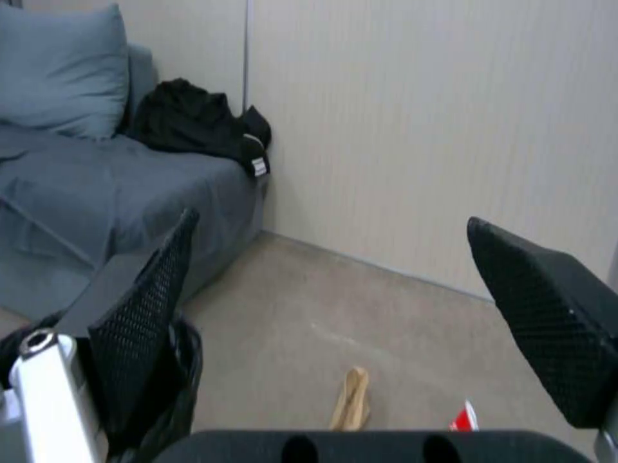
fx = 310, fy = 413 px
Camera distance of the spot at pixel x=205, y=423? Measure in millimeters. Format: JSON
Answer:
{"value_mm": 638}
nearer the camera? the spot at pixel x=552, y=221 or the spot at pixel x=424, y=276
Format: JSON
Answer:
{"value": "spot at pixel x=552, y=221"}
Less than 2000 mm from the camera: is that where the spot at pixel x=58, y=62 is? Format: JSON
Answer:
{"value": true}
From where this photo was taken, how far away is the spot at pixel x=277, y=293? Measure in millimeters. Format: JSON
Answer:
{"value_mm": 1037}
